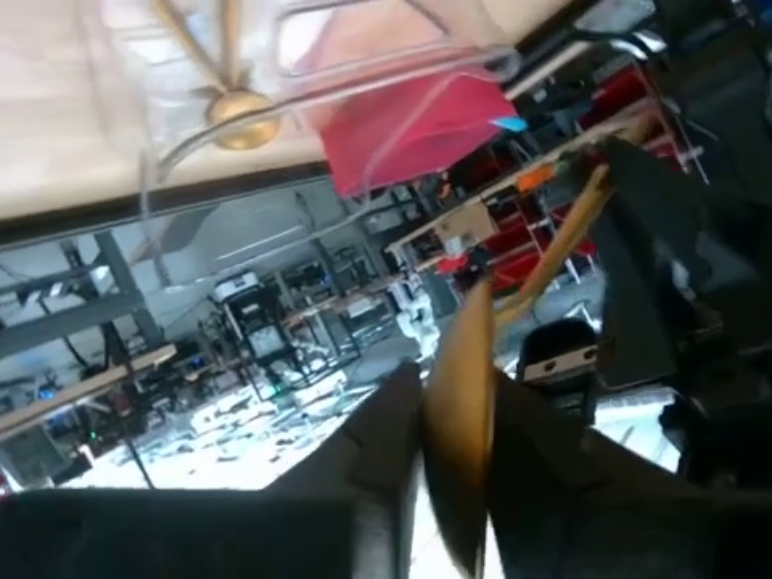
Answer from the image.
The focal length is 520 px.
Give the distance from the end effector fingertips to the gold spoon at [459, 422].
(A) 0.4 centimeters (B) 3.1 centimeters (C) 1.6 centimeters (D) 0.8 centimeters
(B) 3.1 centimeters
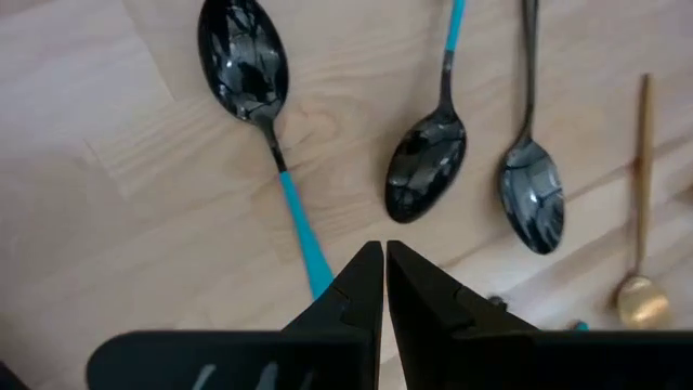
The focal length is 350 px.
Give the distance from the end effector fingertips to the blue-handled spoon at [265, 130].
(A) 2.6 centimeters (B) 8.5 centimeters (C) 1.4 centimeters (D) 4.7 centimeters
(B) 8.5 centimeters
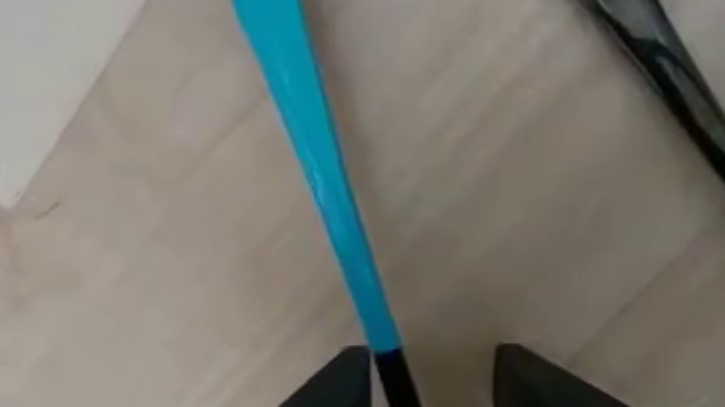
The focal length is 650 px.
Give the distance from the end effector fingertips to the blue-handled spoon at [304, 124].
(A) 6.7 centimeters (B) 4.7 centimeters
(B) 4.7 centimeters
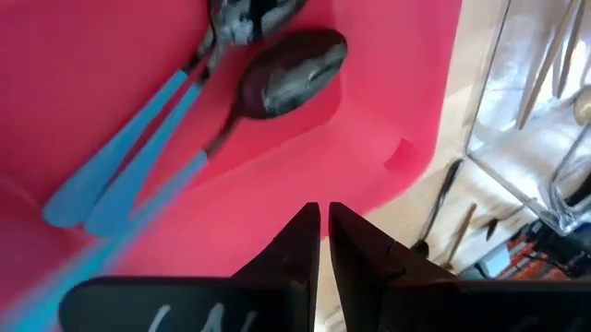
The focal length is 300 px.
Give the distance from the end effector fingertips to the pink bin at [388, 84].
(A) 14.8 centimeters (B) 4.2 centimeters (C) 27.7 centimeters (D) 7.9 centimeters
(D) 7.9 centimeters
